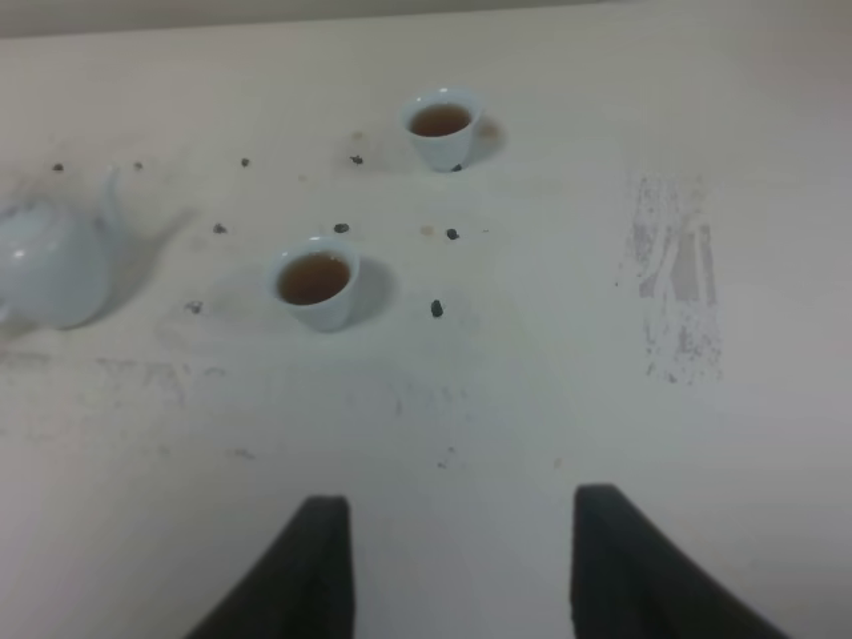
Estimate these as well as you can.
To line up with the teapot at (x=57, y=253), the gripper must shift left.
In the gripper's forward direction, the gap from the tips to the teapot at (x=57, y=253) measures 36.4 cm.
